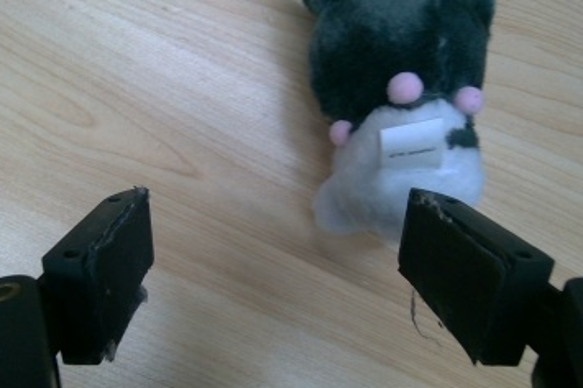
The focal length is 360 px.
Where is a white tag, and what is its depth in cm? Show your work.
Location: (413, 142)
Edge pixels: (380, 144), (444, 142)
Size in pixels = √((444 - 380)² + (144 - 142)²) = 64 px
Actual size ≈ 1.8 cm
Depth = focal length · actual size / size in pixels = 360 · 1.8 / 64 = 10.1 cm
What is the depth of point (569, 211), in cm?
17.4
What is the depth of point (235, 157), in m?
0.16
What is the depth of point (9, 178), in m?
0.14
